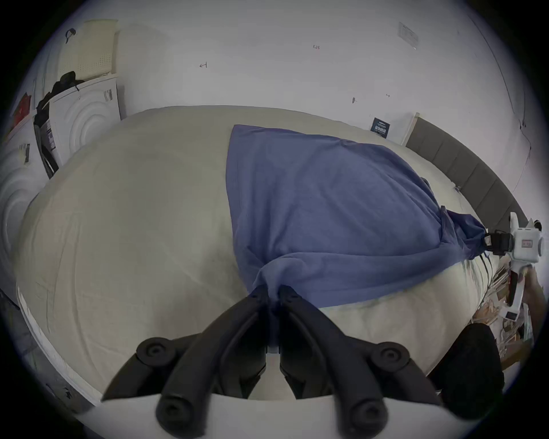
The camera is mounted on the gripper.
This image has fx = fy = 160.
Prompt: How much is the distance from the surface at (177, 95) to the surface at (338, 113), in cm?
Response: About 99.3 centimeters

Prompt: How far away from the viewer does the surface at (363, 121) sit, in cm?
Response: About 84.5 centimeters

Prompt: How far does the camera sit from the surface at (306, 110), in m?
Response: About 0.782 meters

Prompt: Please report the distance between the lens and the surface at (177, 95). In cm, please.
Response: About 66.9 centimeters

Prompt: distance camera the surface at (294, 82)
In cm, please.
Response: About 66.3 centimeters

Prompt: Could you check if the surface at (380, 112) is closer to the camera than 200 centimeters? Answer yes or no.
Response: Yes

